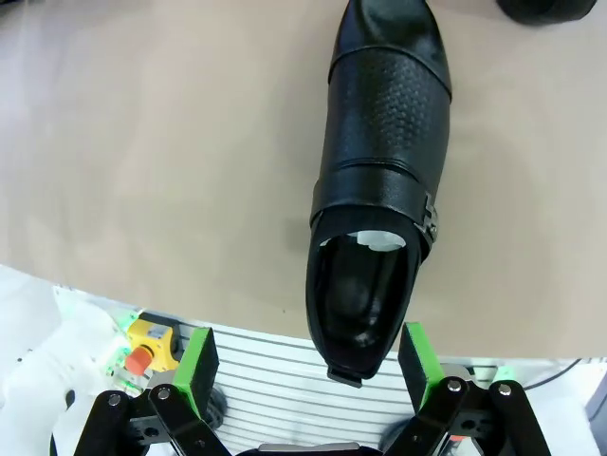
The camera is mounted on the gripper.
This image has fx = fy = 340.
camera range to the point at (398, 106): 18.3 centimetres
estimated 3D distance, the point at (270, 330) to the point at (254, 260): 7.5 centimetres
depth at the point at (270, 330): 32.8 centimetres
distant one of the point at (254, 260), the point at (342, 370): the point at (254, 260)
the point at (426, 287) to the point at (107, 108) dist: 33.5 centimetres
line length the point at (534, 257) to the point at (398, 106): 18.4 centimetres
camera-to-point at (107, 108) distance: 28.0 centimetres
